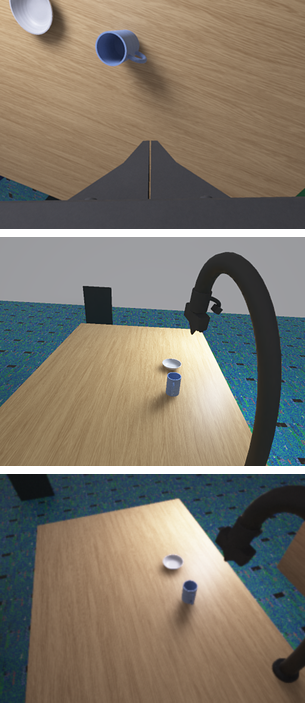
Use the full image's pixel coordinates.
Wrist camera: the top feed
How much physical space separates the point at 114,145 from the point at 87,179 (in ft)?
0.756

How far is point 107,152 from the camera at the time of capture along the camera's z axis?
630mm

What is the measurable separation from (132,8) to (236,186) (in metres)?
0.601

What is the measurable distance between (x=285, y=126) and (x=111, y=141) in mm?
505

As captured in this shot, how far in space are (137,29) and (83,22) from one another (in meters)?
0.140

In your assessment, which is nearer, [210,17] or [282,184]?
[210,17]

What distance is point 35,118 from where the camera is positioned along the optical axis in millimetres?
629

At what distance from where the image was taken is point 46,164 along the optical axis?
0.730m

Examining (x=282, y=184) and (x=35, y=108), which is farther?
(x=35, y=108)

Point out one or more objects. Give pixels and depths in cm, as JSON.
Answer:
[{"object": "bowl", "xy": [33, 15], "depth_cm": 46.2}, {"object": "mug", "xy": [115, 48], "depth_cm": 45.7}]

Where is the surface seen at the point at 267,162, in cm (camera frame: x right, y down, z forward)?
(33.4, 13.8, 51.7)

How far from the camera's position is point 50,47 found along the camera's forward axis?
19.55 inches

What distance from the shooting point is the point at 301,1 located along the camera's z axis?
0.347m

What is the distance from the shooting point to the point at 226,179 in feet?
1.887

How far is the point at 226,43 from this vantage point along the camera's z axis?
0.405 metres

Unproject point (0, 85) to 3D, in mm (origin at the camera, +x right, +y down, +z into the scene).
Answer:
(-505, -98, 593)

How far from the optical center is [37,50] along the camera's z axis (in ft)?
1.672

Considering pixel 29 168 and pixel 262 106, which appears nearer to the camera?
pixel 262 106
